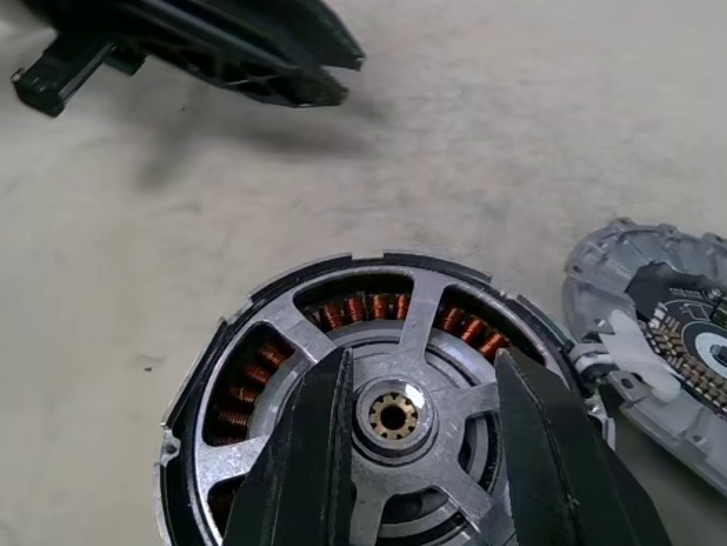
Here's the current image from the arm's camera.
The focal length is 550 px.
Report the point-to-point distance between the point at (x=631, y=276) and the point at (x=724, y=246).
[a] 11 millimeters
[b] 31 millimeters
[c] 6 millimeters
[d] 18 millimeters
b

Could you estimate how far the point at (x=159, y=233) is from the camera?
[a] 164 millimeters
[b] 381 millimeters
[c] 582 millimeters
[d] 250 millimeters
a

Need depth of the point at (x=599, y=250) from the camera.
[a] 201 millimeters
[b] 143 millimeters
b

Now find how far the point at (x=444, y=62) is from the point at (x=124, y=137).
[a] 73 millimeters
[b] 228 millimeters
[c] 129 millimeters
c

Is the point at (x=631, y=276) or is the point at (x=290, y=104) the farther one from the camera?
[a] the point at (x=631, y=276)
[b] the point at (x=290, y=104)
b

